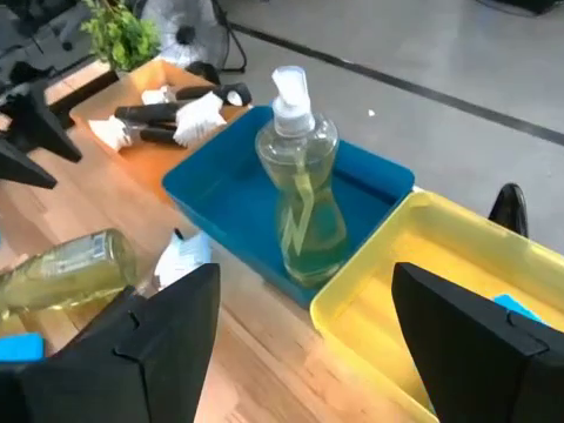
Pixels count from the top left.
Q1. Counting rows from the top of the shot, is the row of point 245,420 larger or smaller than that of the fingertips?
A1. Larger

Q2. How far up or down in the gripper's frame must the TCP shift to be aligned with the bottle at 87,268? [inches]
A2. 5.7 inches down

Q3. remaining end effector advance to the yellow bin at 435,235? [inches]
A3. Approximately 11.4 inches

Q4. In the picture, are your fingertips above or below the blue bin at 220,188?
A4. Below

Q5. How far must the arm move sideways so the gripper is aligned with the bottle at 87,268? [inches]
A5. 8.5 inches left

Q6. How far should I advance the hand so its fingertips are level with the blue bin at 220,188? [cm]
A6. Approximately 42.0 centimetres

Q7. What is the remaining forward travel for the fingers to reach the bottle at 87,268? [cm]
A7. Approximately 26.6 centimetres

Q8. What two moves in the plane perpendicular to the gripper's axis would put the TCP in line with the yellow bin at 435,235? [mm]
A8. 164 millimetres right / 118 millimetres down

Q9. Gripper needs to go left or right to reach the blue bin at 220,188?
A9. Left

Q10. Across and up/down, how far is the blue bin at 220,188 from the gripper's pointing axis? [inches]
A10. 3.6 inches left / 4.1 inches down

